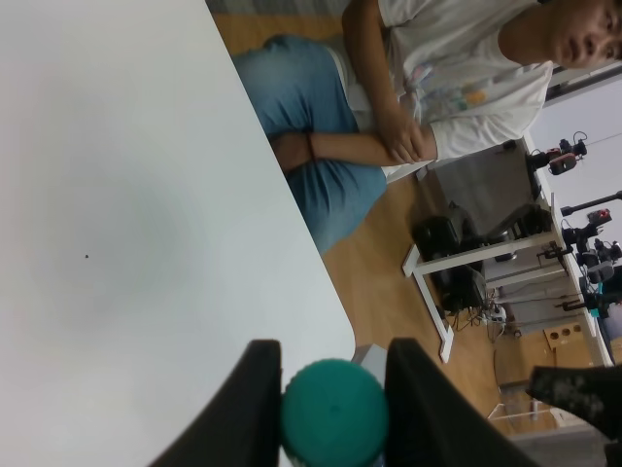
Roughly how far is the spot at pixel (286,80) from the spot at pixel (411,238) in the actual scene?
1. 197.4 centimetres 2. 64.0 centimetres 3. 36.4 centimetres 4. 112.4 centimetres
1
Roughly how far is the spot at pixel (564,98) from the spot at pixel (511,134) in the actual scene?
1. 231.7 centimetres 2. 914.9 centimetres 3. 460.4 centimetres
1
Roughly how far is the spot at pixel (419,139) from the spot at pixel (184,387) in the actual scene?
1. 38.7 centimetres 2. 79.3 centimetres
2
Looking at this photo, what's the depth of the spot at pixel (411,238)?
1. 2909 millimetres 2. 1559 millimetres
1
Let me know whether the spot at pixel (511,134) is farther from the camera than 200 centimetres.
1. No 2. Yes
1
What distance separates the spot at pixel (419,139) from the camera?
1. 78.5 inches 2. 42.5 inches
2
